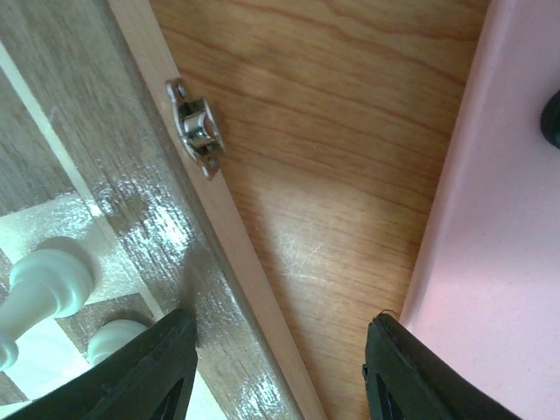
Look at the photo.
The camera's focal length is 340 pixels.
1. The pink tray at 483,302 closer than 3 centimetres to the fingertips? Write 1 for yes and 0 for no.
0
2. What translation, sideways and vertical only, points the jaws at the small metal latch at 201,137? In centimeters, please. Round it. Don't use digits.
Two centimetres left; five centimetres up.
3. Give the along-axis distance from the fingertip plane to the small metal latch at 201,137. In centimeters, please. Round it. Don't use digits.
One centimetre.
